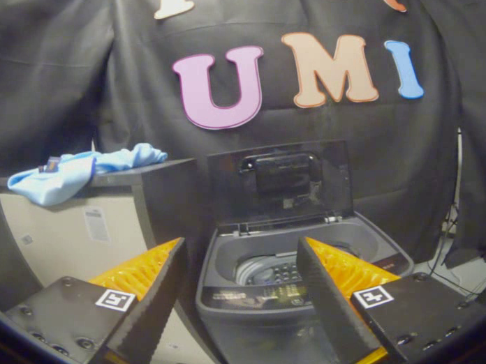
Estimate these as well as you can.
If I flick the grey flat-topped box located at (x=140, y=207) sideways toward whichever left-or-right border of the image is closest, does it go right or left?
left

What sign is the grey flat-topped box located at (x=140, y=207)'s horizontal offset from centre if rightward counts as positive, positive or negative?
negative

